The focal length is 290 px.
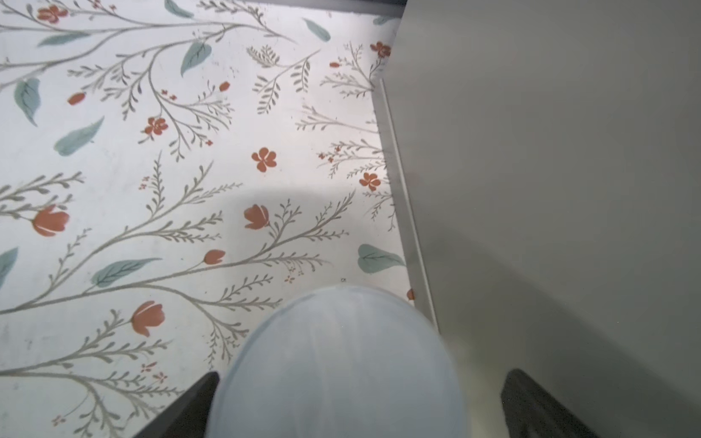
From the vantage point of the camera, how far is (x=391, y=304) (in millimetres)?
91

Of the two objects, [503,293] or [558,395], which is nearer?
[558,395]

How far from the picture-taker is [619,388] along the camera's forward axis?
0.072 m

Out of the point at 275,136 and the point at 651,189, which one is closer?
the point at 651,189

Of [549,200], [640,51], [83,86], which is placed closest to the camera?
[640,51]

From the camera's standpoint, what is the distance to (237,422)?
0.243 ft

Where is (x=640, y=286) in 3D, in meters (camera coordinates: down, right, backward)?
(0.015, 0.071, -0.066)

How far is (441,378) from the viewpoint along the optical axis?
8.6cm

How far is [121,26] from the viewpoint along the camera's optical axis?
0.216 m

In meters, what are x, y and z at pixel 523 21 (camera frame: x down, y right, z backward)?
(-0.060, 0.057, -0.092)

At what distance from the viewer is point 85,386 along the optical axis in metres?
0.141

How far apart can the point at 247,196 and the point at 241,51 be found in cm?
11.7

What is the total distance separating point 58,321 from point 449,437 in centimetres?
18.7

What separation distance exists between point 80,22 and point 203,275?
0.195 m

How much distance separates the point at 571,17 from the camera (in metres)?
0.077

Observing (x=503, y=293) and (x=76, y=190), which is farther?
(x=76, y=190)

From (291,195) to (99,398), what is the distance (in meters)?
0.135

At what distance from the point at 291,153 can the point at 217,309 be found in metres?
0.106

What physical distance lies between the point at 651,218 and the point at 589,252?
1.7cm

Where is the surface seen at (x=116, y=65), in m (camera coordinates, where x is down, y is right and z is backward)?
(-0.098, -0.159, -0.205)

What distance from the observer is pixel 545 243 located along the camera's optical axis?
0.297 feet

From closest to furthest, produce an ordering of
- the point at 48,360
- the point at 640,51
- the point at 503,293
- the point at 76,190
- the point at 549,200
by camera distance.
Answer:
the point at 640,51
the point at 549,200
the point at 503,293
the point at 48,360
the point at 76,190

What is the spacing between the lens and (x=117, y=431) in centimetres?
13.7
